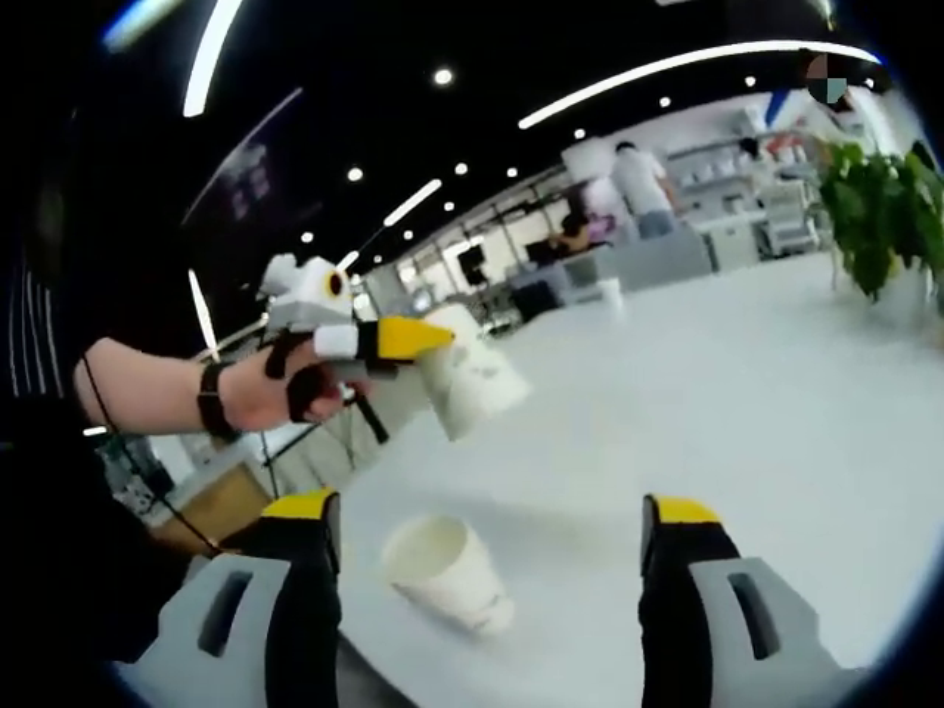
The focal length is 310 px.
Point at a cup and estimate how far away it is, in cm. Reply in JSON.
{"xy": [474, 384], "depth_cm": 20.2}
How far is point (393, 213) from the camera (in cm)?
465.6
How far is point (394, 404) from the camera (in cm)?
389.6
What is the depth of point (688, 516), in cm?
8.0
